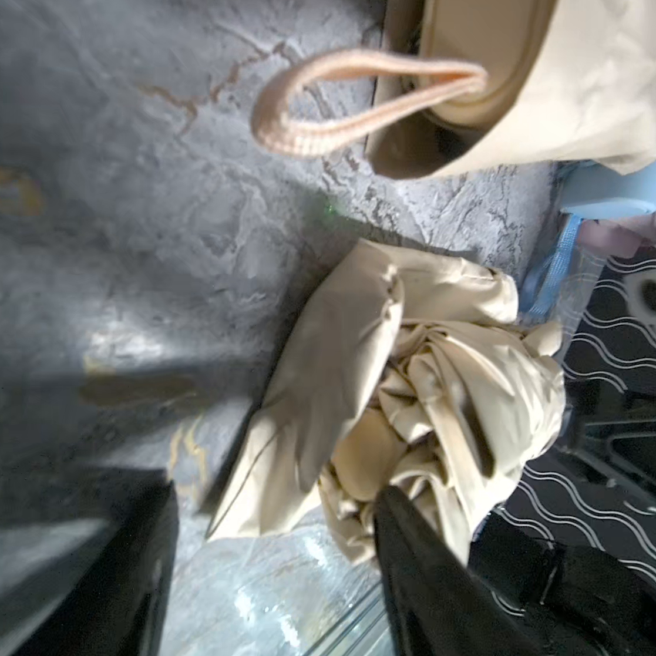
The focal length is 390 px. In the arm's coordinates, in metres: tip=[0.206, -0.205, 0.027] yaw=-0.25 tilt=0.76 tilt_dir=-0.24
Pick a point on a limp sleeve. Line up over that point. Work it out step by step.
Limp sleeve: at (300, 406)
Going straight down, the gripper lands at: (240, 473)
Offset right in the picture ≈ 0.015 m
Offset up in the picture ≈ 0.017 m
Picture right, in the arm's axes = (cos(yaw), sin(yaw)) = (cos(-0.25), sin(-0.25)) = (0.969, -0.247)
Picture up, in the arm's axes = (-sin(yaw), cos(yaw)) = (0.247, 0.969)
Move = offset right * picture right + offset up * picture up = 0.015 * (0.969, -0.247) + 0.017 * (0.247, 0.969) = (0.019, 0.013) m
Target = tip + move = (0.206, -0.205) + (0.019, 0.013) = (0.225, -0.192) m
Length of the move = sqrt(0.019^2 + 0.013^2) = 0.023 m
Lined up already (within 0.02 m)? 0.023 >= 0.02, so no
